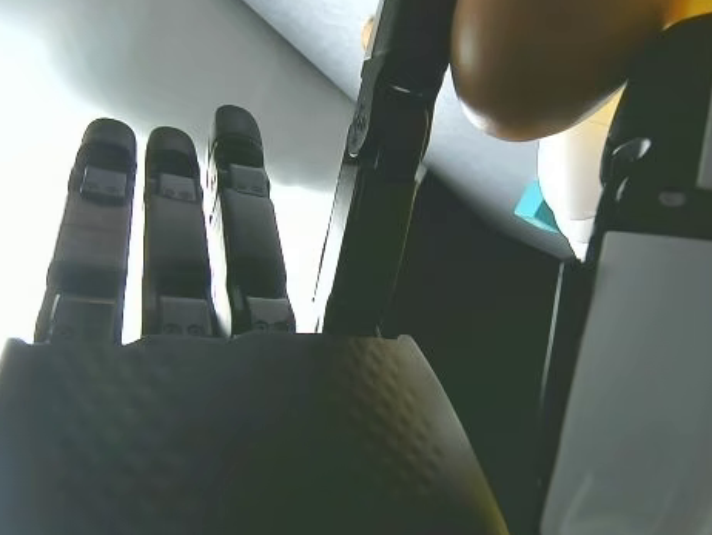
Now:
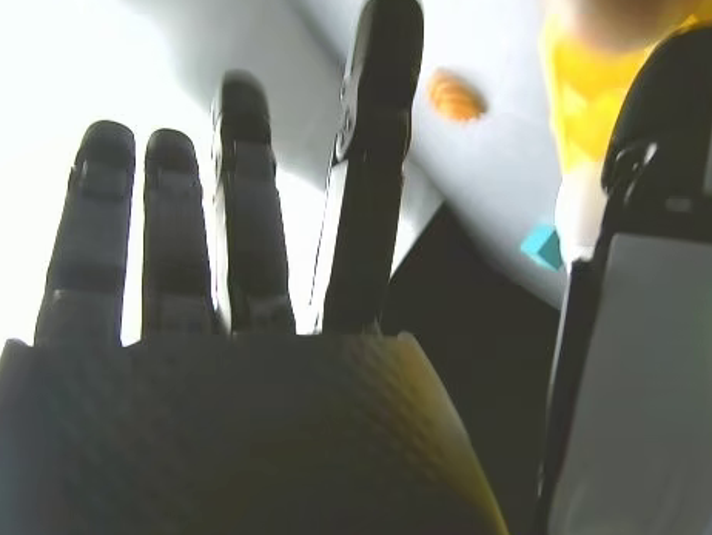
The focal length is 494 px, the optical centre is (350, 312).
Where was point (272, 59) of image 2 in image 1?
[186, 45]
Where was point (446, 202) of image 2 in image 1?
[432, 168]
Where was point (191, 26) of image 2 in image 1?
[76, 25]
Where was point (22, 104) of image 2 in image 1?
out of view
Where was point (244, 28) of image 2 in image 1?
[142, 15]
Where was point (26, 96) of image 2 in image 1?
out of view
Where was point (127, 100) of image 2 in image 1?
[24, 125]
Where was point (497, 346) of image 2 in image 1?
[513, 314]
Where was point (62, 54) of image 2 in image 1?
out of view
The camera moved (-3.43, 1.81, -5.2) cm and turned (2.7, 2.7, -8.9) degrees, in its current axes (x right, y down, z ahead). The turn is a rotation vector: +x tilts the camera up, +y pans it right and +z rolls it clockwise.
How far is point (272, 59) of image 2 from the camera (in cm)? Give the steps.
Same point in image 1: (186, 45)
Lens distortion: too large to triangulate
Estimated depth ≈ 36.5 cm
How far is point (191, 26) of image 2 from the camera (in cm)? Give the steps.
Same point in image 1: (76, 25)
Lens distortion: too large to triangulate
Estimated depth ≈ 31.3 cm
